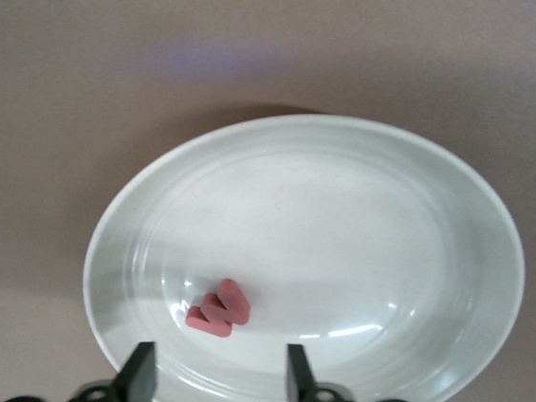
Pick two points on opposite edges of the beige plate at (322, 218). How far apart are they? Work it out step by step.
Real span ≈ 18.7 cm
Edges: (87, 317), (516, 229)
Span in the image = √((516 - 87)² + (317 - 229)²) = 438 px
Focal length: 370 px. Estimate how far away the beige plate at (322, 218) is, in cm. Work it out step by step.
Depth = focal length × real span / span in the image = 370 × 18.7 / 438 = 15.8 cm
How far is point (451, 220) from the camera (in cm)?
15.4
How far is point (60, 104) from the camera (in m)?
0.15
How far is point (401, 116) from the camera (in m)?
0.14
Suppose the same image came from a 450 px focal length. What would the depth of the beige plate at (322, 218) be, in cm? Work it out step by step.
Depth = focal length × real span / span in the image = 450 × 18.7 / 438 = 19.2 cm
